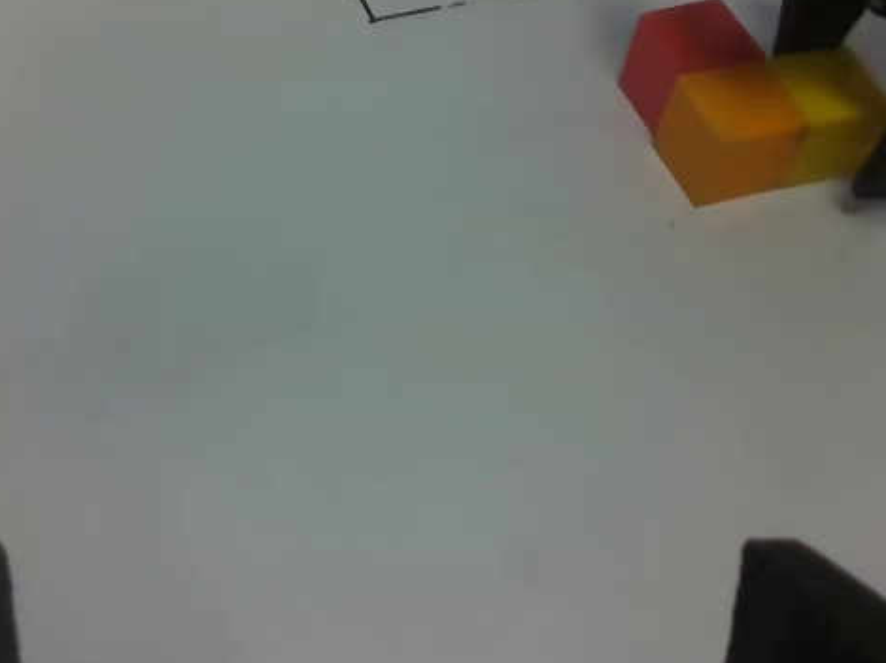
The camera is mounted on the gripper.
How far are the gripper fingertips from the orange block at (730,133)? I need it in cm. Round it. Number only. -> 36
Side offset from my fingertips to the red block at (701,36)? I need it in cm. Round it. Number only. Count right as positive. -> +14
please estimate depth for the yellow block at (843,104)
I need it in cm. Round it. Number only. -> 45
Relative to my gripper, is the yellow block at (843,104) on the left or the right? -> right
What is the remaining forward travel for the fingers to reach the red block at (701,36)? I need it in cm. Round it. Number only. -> 38
